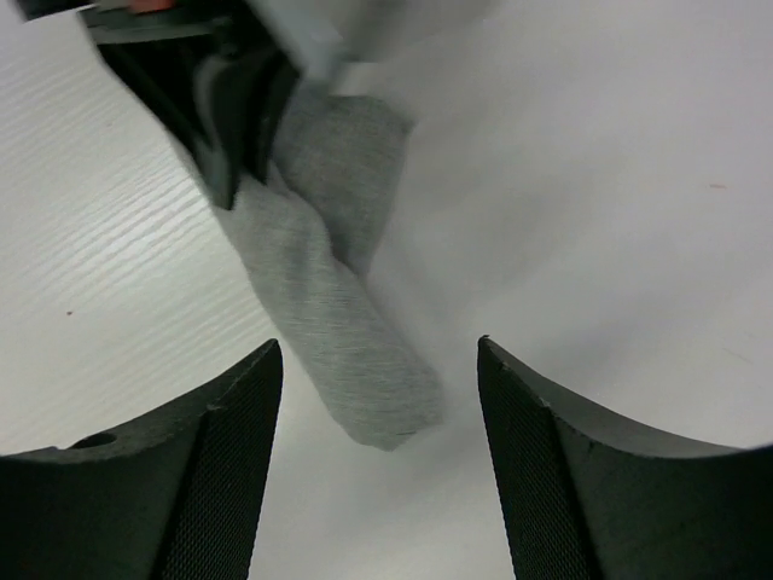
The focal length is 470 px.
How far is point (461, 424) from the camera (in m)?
0.25
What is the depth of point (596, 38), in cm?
25.3
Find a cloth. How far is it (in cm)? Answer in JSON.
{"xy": [304, 232], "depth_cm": 21.9}
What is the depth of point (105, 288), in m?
0.23
